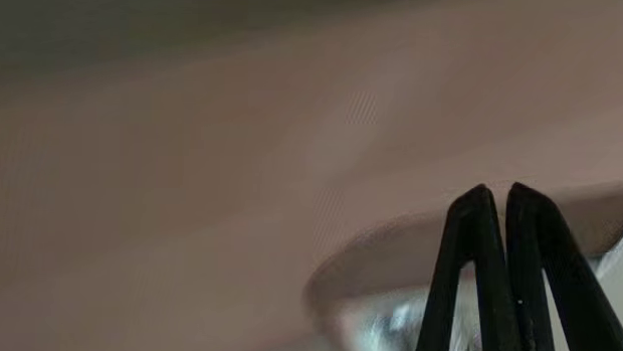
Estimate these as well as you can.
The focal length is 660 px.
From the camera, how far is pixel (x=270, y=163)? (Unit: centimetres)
About 23.2 cm

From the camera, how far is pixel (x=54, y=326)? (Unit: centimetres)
About 23.9 cm

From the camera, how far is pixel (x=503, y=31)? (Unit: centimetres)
About 23.1 cm

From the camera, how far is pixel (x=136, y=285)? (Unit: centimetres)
About 24.0 cm

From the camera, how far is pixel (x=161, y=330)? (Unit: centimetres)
About 25.2 cm

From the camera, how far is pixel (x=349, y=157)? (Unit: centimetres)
About 23.9 cm

